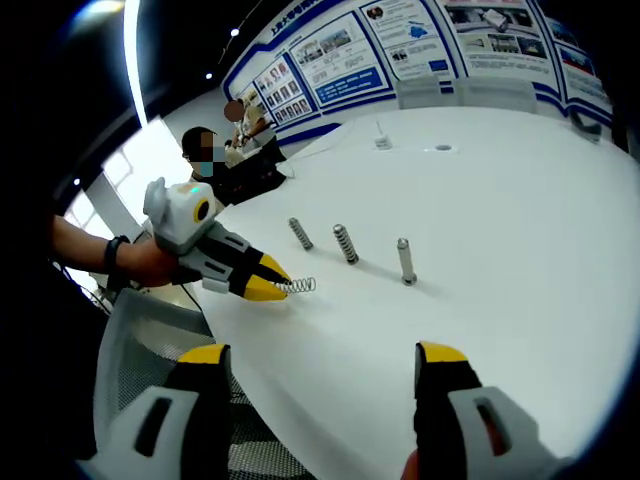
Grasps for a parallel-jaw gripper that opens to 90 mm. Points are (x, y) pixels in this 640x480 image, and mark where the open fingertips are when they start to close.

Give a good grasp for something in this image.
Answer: [[297, 309], [306, 272]]

